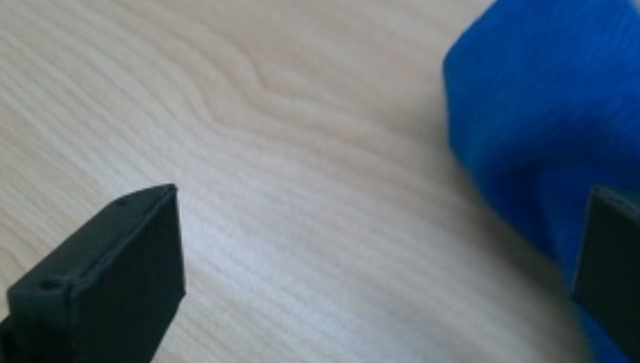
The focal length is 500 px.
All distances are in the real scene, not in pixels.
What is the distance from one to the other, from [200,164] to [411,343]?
9.8 cm

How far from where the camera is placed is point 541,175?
135 millimetres

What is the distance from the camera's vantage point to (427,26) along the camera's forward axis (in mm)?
225

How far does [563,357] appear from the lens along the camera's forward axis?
0.458 feet

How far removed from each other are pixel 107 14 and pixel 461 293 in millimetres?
205

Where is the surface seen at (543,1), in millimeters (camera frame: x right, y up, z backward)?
(63, 51, -136)

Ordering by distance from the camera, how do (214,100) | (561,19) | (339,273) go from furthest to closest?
(214,100) > (339,273) > (561,19)

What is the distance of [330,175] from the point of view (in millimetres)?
179

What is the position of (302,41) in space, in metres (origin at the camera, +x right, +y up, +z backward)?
(-0.007, 0.063, -0.221)

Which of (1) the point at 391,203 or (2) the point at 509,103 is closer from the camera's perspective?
(2) the point at 509,103

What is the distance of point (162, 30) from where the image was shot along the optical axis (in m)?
0.229

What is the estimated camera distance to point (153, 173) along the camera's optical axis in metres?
0.183

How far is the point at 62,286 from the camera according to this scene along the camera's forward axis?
0.064 metres

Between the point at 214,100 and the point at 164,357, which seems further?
the point at 214,100

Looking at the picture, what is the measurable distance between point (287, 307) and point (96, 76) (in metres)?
0.135

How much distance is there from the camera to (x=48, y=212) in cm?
17.6

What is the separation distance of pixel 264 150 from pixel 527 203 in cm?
9.4

